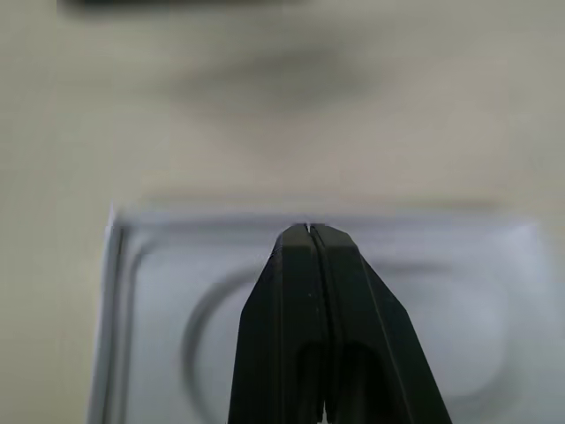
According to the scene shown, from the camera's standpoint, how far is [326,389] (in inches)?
2.40

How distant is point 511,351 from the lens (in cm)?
15.2

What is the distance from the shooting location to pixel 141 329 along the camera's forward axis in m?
0.126

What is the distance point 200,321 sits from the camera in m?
0.131

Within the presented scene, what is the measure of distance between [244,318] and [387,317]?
0.026 meters

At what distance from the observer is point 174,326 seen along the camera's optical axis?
0.422ft

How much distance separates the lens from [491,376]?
14.4 cm

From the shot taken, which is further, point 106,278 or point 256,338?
point 106,278

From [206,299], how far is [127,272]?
0.105 feet

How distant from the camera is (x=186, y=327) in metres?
0.129

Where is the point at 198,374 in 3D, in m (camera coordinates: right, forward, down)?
(-0.028, 0.123, 0.058)

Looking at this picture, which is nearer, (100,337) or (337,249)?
(337,249)

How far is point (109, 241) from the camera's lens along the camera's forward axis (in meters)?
0.137

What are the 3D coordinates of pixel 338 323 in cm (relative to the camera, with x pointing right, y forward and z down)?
(1.0, 6.0, 1.9)

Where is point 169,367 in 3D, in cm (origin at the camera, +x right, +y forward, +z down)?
(-3.8, 12.3, 5.5)

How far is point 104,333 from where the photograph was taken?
0.122 metres

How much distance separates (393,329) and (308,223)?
98mm

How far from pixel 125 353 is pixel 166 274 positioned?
31mm

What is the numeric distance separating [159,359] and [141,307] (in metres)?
0.020

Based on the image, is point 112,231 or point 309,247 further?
point 112,231

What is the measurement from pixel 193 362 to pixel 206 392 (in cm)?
1.1
